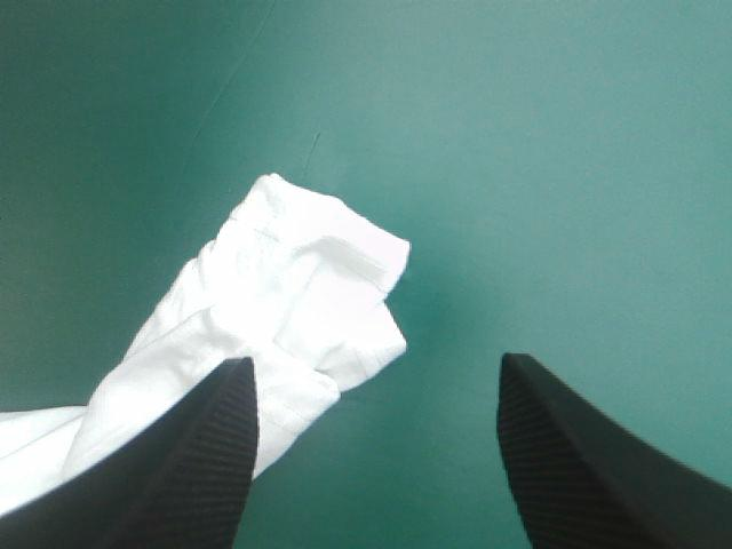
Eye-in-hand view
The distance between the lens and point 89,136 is 239 mm.
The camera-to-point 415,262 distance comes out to 237 mm.
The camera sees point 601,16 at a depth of 226 mm.
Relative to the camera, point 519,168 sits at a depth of 232 mm.
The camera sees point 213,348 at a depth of 219 mm.
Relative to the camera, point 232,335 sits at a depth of 215 mm.
